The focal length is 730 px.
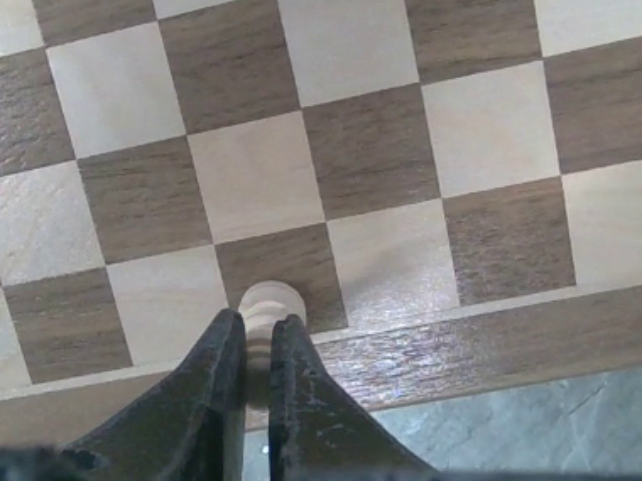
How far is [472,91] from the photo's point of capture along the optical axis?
7.26 inches

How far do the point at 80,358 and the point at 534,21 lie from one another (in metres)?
0.150

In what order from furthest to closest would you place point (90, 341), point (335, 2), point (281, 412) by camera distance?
point (90, 341) → point (335, 2) → point (281, 412)

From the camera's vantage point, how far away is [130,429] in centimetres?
8.6

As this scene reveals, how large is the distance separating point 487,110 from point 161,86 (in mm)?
83

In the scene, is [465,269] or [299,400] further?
[465,269]

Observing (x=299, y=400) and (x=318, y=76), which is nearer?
(x=299, y=400)

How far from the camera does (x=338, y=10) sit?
18.1 cm

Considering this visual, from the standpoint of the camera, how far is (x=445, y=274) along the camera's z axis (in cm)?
19.5

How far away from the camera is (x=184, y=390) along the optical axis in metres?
0.099

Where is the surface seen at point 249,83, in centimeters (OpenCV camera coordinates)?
(-1.8, -4.0, 18.6)

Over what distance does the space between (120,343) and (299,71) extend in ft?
0.293

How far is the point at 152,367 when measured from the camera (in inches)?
8.00

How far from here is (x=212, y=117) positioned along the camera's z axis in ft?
0.616

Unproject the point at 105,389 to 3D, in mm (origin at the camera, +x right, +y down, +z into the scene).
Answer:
(-61, 42, 205)

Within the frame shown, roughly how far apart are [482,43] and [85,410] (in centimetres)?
14.8

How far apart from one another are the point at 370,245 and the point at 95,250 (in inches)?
2.93

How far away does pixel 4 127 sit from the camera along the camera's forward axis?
190mm

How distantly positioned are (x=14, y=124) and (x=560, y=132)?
14.1cm

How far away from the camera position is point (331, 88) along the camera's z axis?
18.5 cm

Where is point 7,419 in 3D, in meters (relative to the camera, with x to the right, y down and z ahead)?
(-0.091, 0.052, 0.208)

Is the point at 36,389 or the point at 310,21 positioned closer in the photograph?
the point at 310,21

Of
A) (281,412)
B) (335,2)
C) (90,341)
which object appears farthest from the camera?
(90,341)
